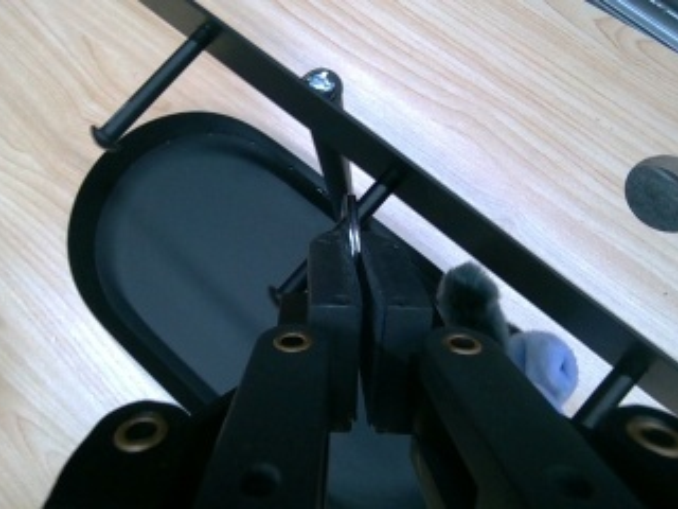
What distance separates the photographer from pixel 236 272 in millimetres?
294

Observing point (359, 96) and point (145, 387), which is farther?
point (359, 96)

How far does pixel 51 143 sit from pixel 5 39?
10.1 cm

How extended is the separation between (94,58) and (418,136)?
24.7 cm

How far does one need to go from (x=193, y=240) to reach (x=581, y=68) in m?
0.281

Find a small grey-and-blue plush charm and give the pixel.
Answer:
(509,342)

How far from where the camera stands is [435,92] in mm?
316

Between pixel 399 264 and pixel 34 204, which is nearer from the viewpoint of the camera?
pixel 399 264

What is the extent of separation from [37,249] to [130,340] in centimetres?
9.7

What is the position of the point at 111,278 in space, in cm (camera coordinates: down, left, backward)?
(1.6, 15.2, -29.9)

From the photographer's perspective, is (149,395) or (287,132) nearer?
(149,395)

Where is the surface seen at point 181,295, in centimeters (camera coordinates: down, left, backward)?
(2.7, 10.3, -29.3)

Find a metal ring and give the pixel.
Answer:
(352,225)

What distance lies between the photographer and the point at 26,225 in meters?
0.310

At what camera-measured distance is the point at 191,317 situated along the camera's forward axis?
29.1 centimetres

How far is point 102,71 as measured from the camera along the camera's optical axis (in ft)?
1.084

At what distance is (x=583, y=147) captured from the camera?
30.4cm

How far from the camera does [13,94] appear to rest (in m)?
0.330

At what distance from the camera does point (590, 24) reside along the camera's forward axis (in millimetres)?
318
